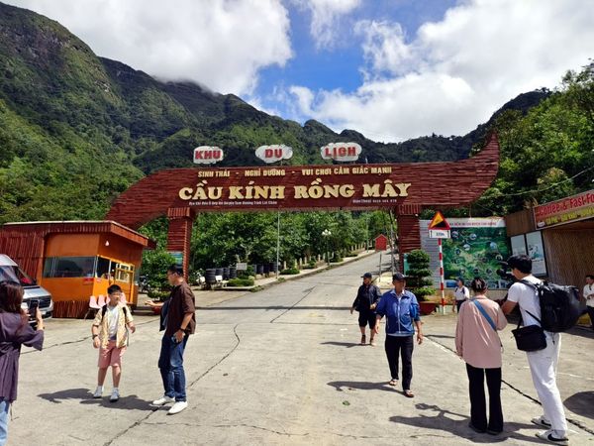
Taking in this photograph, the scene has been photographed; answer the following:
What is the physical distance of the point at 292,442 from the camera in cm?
411

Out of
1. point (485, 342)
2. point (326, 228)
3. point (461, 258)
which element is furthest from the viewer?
point (326, 228)

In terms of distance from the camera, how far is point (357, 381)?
6.40 metres

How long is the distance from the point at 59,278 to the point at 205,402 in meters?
12.8

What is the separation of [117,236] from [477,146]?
38318 millimetres

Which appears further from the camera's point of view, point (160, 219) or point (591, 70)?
point (160, 219)

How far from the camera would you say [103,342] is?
220 inches

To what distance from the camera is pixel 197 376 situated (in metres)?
6.65

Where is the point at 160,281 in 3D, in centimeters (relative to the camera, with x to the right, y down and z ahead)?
(-609, 264, 1772)

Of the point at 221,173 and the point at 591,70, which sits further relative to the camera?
the point at 591,70

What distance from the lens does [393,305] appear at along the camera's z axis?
6.29m

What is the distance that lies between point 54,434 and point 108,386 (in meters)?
1.90

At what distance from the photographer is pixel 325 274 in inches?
1743

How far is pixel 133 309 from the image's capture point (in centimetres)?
1828

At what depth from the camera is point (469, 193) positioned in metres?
18.3

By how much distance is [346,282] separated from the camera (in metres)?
33.0

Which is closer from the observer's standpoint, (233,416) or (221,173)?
(233,416)

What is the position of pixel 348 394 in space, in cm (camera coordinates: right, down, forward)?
(75, 246, 568)

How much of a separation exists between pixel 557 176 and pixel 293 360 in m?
27.2

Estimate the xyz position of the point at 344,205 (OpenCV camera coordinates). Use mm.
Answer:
(2269, -836, 19109)

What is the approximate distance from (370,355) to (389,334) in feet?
7.96

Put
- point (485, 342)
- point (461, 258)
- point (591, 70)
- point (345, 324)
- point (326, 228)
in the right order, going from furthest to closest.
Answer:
point (326, 228) > point (591, 70) > point (461, 258) > point (345, 324) > point (485, 342)

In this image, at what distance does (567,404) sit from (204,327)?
9.82 metres
